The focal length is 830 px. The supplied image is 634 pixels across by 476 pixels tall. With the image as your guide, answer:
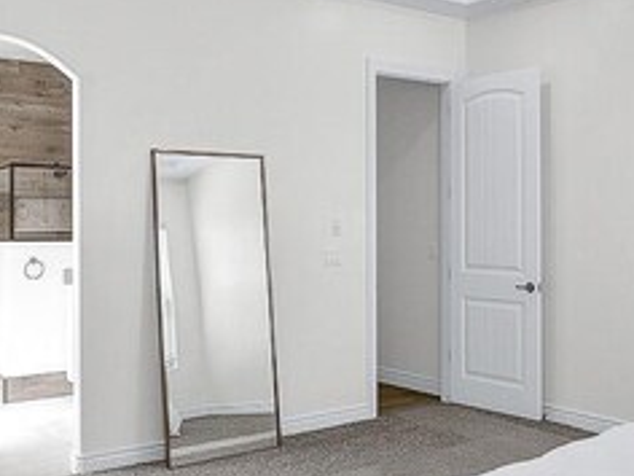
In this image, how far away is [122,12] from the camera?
4345 mm

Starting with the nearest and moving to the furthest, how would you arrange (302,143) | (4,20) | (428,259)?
(4,20), (302,143), (428,259)

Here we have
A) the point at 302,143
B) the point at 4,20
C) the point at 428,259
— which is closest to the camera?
the point at 4,20

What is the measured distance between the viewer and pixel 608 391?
5009 mm

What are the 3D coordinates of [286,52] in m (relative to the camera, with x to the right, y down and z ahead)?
(-0.19, -1.13, 5.01)

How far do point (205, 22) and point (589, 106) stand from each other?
2.37m

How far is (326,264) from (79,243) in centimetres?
163

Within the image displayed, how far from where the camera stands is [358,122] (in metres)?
5.35

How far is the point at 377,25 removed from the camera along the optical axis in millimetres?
5421

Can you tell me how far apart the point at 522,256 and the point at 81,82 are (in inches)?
115

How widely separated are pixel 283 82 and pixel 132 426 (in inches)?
85.3

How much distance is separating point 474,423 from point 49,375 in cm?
308

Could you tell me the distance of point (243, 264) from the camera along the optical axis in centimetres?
482

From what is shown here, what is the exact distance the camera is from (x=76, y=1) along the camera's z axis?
419 cm

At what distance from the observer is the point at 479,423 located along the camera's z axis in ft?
17.5

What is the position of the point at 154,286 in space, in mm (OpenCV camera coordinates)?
(-885, 258, 4498)

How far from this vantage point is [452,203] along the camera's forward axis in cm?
580

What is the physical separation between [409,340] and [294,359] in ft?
5.55

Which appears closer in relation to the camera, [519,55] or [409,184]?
[519,55]

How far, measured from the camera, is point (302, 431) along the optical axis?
5127 mm

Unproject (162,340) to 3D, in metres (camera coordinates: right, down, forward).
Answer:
(-0.84, 0.55, 4.47)

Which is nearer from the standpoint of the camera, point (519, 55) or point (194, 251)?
point (194, 251)

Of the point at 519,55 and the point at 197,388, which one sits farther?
the point at 519,55
